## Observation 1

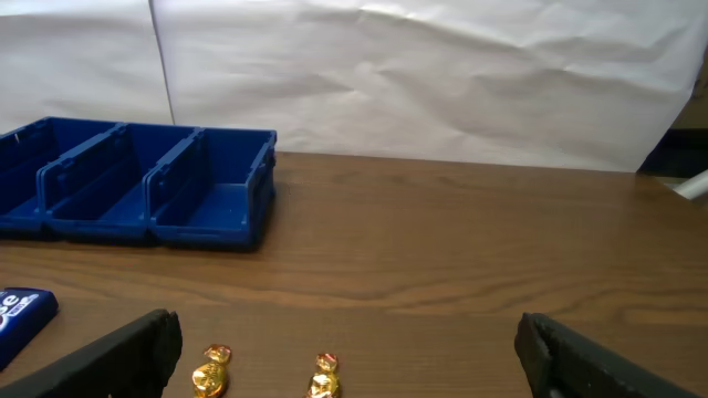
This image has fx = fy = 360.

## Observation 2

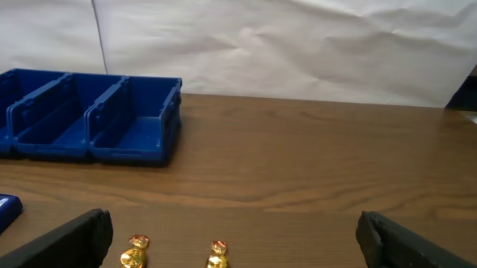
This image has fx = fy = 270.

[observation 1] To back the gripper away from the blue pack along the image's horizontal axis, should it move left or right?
Right
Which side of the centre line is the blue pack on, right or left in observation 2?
Left
